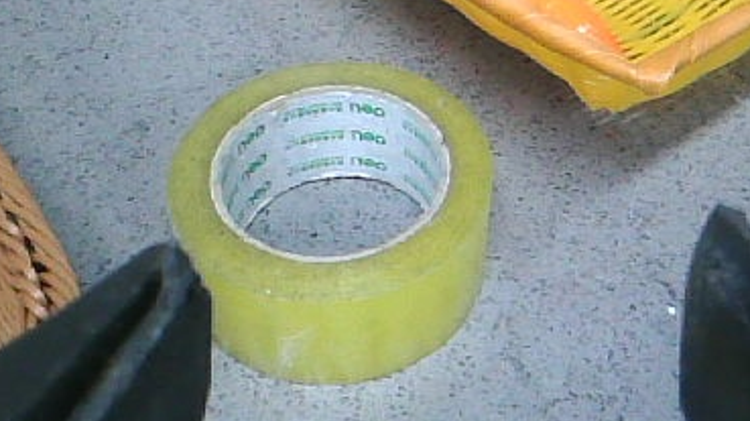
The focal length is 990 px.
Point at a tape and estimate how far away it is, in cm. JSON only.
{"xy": [358, 316], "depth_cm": 31.1}
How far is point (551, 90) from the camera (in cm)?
44.2
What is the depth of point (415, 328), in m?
0.329
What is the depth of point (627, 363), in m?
0.345
